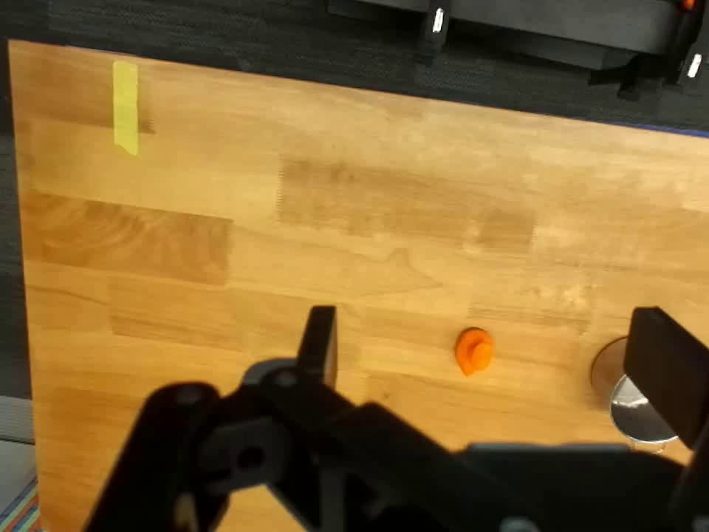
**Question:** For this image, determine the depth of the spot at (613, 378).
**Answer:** about 0.57 m

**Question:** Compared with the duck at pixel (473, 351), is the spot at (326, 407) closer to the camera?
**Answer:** yes

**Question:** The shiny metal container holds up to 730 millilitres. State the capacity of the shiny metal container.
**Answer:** The shiny metal container holds up to 730 millilitres.

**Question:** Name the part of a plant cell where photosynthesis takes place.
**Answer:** The chloroplast

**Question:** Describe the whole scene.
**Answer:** A black gripper reaches over a light wooden tabletop that holds a small orange object and a shiny metal container, partly hidden by one of the jaws. A strip of yellow tape is stuck near one corner of the table, and the floor beyond it is dark.

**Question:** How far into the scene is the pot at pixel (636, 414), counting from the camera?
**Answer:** about 0.59 m

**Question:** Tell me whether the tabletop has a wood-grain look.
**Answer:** Yes, the tabletop has a wood-grain look.

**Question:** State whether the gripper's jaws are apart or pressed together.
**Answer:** Apart

